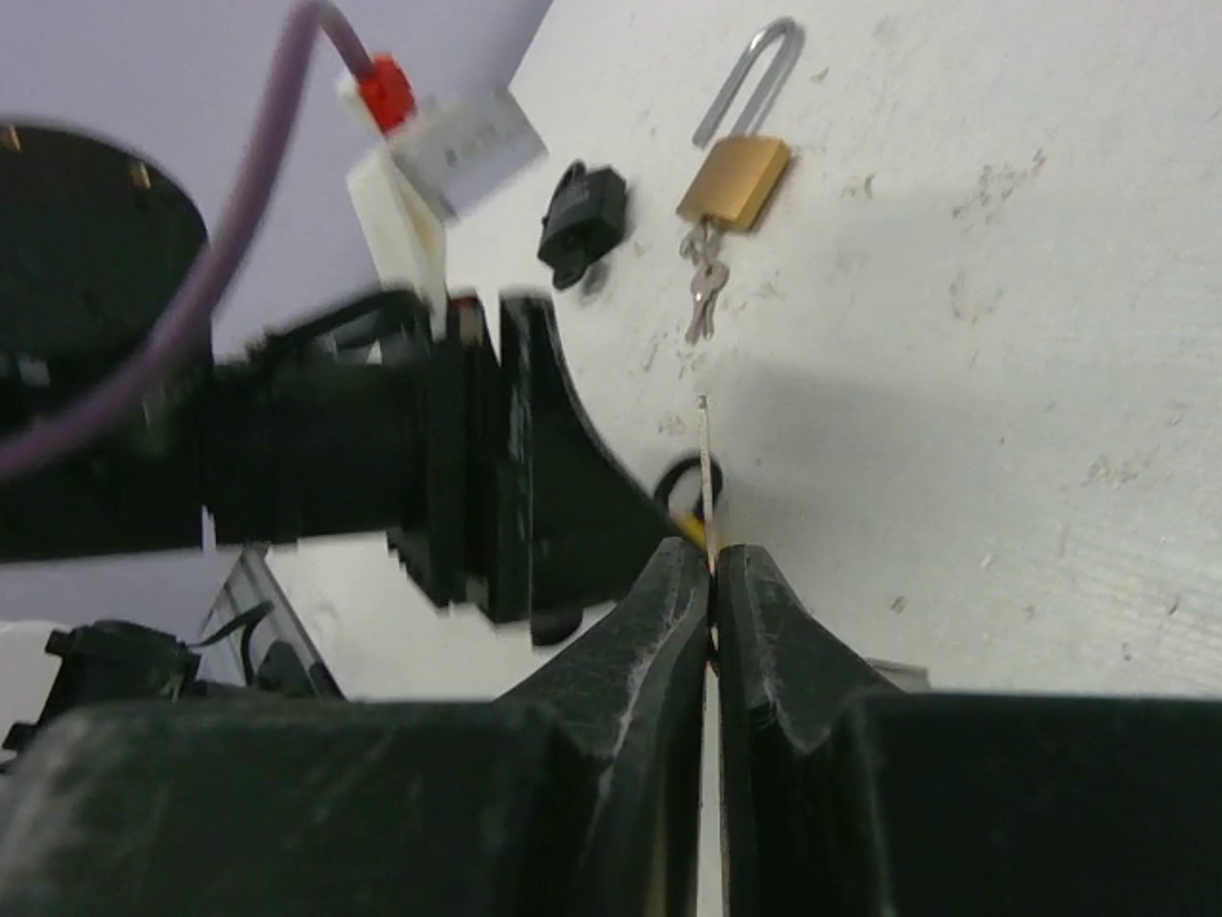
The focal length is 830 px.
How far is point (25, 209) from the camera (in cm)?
15.1
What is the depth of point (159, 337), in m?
0.16
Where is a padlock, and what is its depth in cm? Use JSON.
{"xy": [732, 190], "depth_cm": 40.4}
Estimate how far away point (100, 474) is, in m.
0.20
